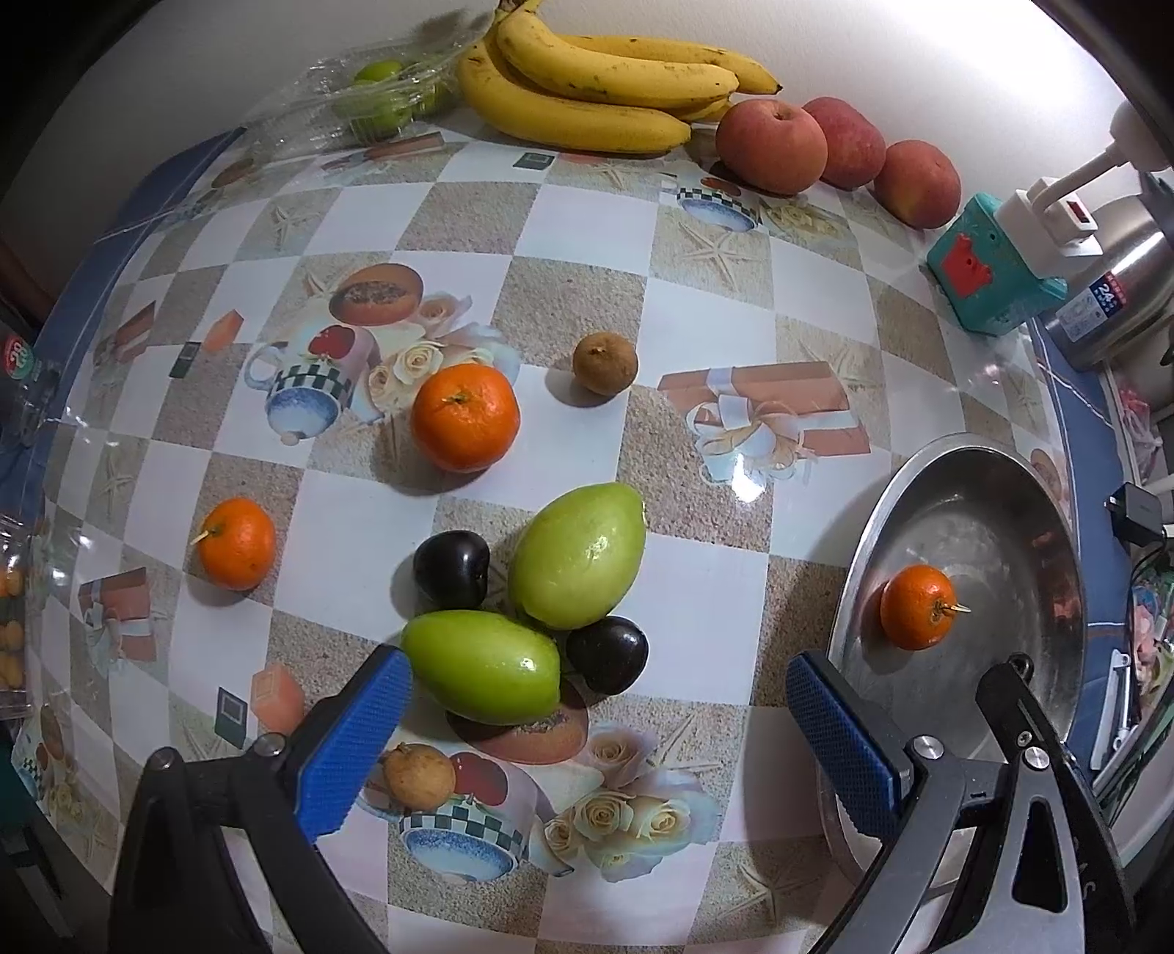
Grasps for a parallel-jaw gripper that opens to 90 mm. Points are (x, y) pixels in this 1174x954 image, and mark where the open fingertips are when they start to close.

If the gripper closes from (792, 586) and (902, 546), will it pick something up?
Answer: No

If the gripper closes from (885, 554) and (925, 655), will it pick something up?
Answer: Yes

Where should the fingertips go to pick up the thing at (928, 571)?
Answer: [[902, 674], [903, 545]]

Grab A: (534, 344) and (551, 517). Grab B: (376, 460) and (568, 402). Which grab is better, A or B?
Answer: B

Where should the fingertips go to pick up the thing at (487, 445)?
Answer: [[399, 468], [542, 396]]

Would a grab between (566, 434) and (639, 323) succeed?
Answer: Yes

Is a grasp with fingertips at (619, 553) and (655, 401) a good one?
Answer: No

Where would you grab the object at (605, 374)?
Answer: [[547, 364], [661, 385]]

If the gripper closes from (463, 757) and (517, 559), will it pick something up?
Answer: No

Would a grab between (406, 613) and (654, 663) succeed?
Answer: Yes

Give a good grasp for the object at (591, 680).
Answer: [[486, 534], [639, 713]]

